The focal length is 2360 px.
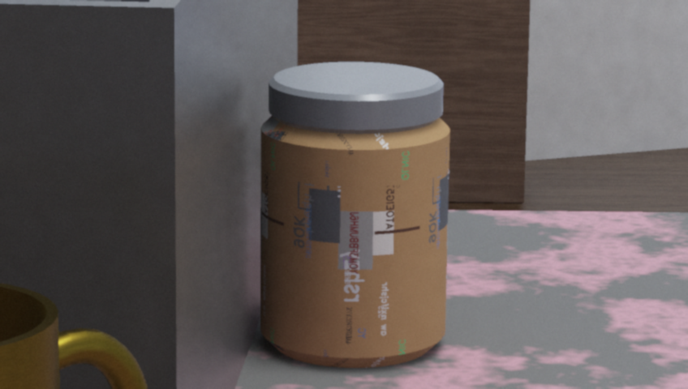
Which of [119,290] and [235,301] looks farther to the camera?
[235,301]

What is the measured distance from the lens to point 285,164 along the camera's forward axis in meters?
0.894

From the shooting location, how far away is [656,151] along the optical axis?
4.269 meters

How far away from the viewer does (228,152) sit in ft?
2.757

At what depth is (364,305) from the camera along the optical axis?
896 mm

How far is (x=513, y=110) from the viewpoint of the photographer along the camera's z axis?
3850mm

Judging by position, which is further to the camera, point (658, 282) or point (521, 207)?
point (521, 207)

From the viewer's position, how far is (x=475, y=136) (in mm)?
3861

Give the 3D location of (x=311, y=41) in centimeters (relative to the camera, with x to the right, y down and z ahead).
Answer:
(-5.3, -24.7, 382.2)

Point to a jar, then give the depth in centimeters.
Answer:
(354, 214), 88.7 centimeters

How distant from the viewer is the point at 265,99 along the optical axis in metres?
0.965

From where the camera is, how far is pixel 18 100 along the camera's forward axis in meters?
0.704

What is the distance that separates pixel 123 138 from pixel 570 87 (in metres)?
3.520

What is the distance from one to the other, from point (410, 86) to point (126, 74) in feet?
0.708

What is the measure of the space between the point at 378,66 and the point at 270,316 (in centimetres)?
10.8

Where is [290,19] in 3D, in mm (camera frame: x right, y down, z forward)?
(-24, -79, 1062)

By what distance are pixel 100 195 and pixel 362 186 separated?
7.55 inches

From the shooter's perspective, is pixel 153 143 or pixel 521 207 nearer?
pixel 153 143
